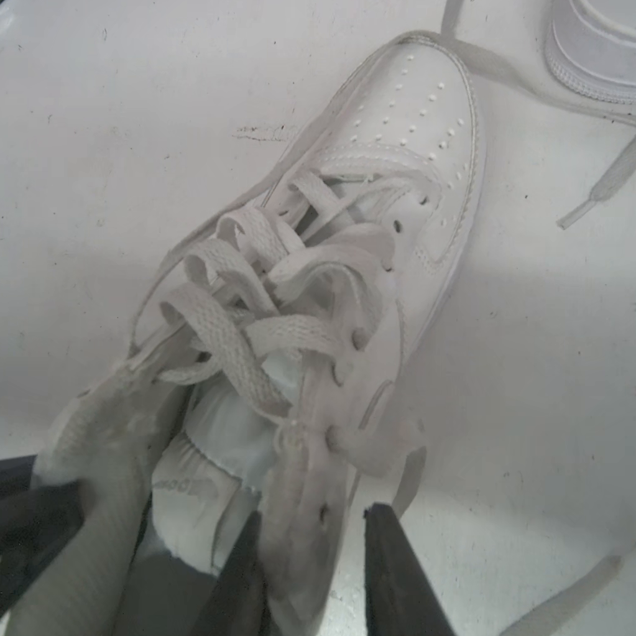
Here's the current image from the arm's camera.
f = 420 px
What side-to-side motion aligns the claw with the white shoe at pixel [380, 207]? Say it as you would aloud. Right by three centimetres.
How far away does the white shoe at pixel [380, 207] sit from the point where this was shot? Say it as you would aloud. Sixteen centimetres.
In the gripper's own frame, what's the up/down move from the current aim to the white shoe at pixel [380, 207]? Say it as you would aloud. Up by four centimetres.
